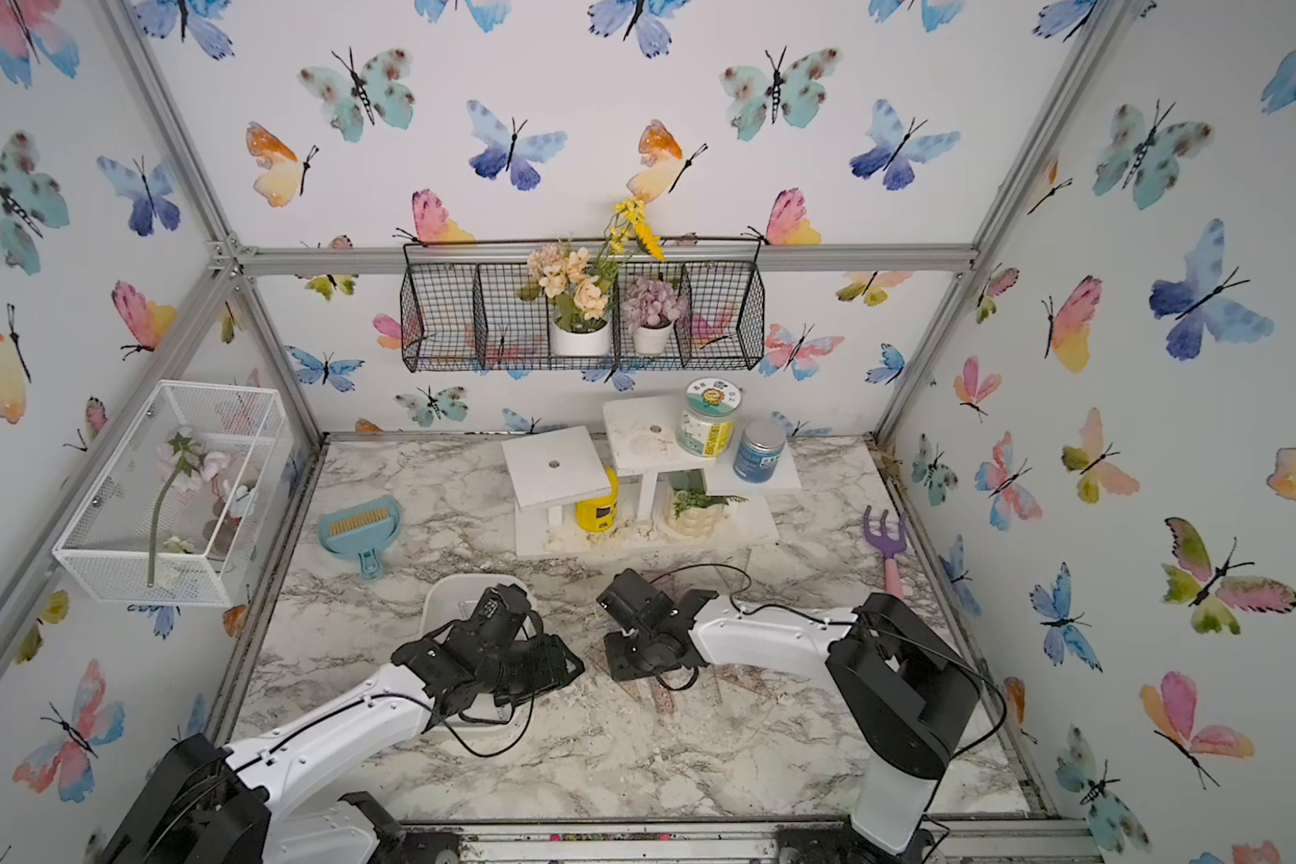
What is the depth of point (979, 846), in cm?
78.0
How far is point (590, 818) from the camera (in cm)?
80.1
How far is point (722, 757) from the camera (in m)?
0.84
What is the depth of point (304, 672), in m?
0.92
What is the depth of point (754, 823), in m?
0.80
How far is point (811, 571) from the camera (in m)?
1.04
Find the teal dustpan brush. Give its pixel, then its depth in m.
(360, 530), 1.068 m
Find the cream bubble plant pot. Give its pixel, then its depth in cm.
(695, 514), 100.4 cm
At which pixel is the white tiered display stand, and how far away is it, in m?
(636, 491), 1.030 m
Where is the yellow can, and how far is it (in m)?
(596, 515), 1.019 m
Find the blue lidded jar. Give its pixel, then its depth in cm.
(761, 441), 89.4 cm
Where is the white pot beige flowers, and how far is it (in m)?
(574, 333), 0.920 m
